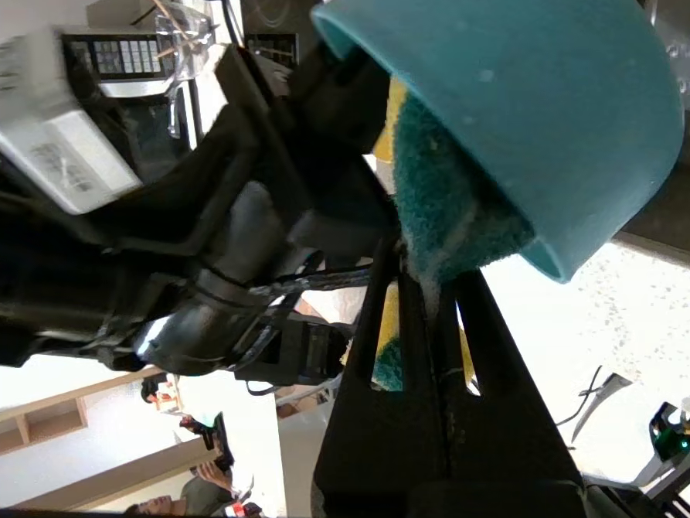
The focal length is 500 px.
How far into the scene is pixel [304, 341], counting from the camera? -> Approximately 55.8 cm.
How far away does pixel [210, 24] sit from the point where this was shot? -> 101.3 cm from the camera.
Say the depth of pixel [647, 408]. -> 101.4 cm or so.
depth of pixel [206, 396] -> I'd estimate 168.8 cm.
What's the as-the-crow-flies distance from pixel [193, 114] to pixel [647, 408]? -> Roughly 121.9 cm in a straight line.
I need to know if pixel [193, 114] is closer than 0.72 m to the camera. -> No.
